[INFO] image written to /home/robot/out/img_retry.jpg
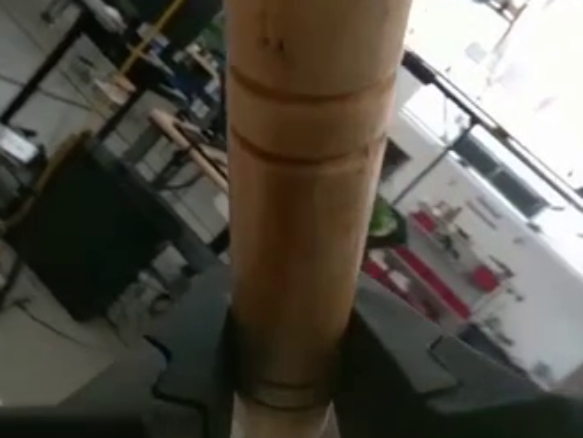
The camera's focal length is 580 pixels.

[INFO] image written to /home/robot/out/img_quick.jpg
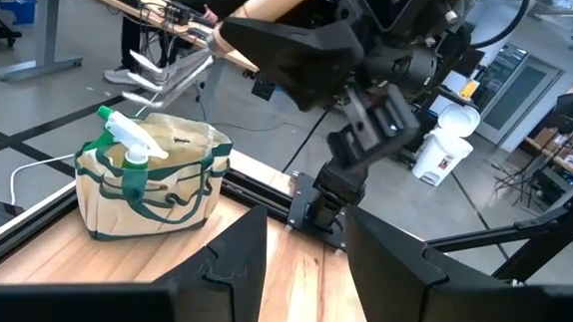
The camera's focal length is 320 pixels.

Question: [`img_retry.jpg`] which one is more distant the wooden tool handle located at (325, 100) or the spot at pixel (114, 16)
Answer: The spot at pixel (114, 16).

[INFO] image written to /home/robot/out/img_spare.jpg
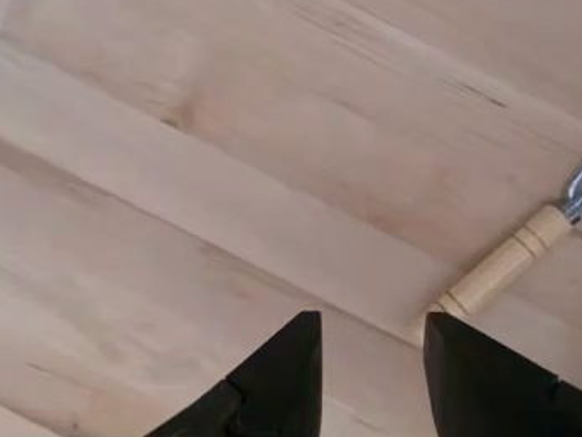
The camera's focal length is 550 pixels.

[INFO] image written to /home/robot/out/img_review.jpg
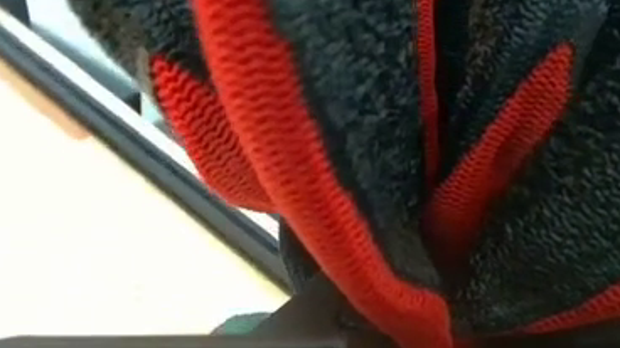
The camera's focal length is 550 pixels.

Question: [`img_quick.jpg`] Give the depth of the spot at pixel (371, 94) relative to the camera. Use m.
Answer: 0.21 m.

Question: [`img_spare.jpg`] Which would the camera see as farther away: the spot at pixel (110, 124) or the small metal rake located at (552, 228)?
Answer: The spot at pixel (110, 124).

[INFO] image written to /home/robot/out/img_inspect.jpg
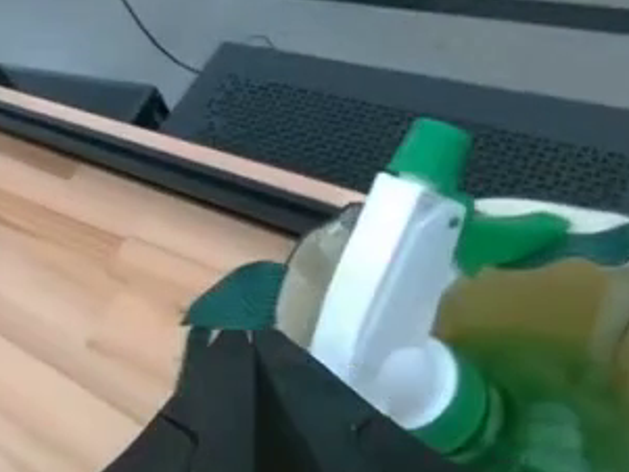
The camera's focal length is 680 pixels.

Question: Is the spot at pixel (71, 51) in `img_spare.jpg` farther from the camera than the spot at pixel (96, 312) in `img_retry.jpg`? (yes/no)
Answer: No.

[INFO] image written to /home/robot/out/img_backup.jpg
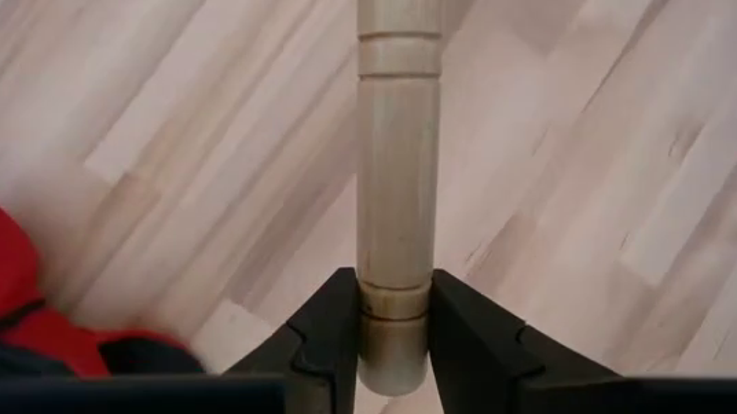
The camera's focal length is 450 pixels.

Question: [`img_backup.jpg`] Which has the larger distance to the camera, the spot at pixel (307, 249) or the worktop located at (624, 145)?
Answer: The worktop located at (624, 145).

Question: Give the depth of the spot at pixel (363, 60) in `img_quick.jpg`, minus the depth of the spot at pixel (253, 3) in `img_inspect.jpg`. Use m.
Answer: -1.71 m.

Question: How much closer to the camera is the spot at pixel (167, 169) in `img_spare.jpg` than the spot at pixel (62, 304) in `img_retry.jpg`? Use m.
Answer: 2.14 m.

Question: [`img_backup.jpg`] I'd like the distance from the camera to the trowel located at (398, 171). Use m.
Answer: 0.09 m.

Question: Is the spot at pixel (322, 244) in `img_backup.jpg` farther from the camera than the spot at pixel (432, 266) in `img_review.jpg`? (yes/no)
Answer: Yes.

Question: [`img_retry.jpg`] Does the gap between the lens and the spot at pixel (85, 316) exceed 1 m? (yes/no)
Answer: Yes.

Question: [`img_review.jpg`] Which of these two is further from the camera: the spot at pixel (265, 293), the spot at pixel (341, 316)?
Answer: The spot at pixel (265, 293).

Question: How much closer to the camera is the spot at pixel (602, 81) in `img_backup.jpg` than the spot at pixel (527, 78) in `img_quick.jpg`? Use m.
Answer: 4.81 m.

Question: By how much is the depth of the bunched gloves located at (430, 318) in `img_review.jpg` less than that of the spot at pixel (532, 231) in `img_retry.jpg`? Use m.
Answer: 4.14 m.

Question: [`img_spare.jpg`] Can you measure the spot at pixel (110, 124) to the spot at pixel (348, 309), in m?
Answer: 0.16 m.

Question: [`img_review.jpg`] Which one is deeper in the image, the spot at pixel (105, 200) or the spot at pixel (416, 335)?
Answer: The spot at pixel (105, 200).

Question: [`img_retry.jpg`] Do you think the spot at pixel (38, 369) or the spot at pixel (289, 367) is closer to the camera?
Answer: The spot at pixel (289, 367).

